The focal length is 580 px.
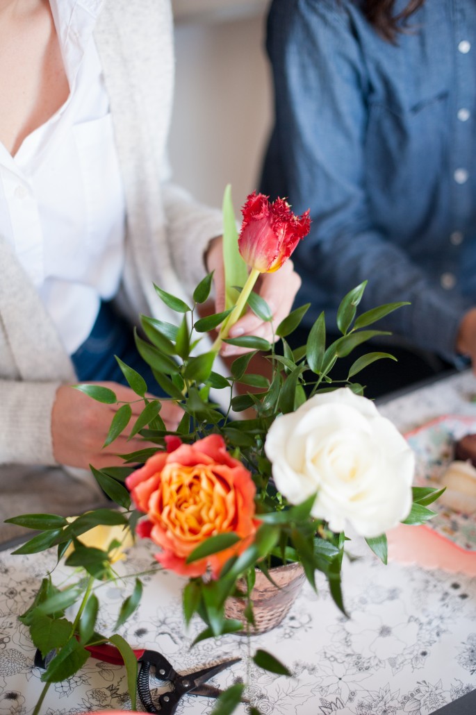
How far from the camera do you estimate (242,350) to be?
0.55 metres

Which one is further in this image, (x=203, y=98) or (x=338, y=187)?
(x=203, y=98)

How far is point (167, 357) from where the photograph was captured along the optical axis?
39 centimetres

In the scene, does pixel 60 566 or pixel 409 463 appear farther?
pixel 60 566

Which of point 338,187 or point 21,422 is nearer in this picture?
point 21,422

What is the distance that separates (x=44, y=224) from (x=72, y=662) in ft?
1.52

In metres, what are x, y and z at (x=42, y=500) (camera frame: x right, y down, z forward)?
(-0.23, 0.17, 0.68)

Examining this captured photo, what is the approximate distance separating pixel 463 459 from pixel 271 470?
0.36 meters

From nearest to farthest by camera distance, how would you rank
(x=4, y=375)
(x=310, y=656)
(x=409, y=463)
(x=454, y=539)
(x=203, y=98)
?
1. (x=409, y=463)
2. (x=310, y=656)
3. (x=454, y=539)
4. (x=4, y=375)
5. (x=203, y=98)

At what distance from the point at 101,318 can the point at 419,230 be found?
57 centimetres

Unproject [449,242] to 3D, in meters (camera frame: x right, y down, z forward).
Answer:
(0.36, -0.20, 1.00)

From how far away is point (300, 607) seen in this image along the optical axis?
521 millimetres

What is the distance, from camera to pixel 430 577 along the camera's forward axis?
21.5 inches

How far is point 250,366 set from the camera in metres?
0.48

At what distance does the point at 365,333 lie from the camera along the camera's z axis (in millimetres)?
392

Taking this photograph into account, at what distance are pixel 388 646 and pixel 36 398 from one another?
419 mm

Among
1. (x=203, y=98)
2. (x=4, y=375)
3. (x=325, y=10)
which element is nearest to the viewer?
(x=4, y=375)

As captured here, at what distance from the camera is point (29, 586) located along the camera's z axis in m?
0.53

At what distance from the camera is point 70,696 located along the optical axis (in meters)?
0.46

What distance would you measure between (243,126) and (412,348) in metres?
0.70

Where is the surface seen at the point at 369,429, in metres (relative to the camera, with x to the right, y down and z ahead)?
(0.07, 0.04, 0.32)

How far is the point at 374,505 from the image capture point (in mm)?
304

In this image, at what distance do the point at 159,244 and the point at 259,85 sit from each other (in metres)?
0.74
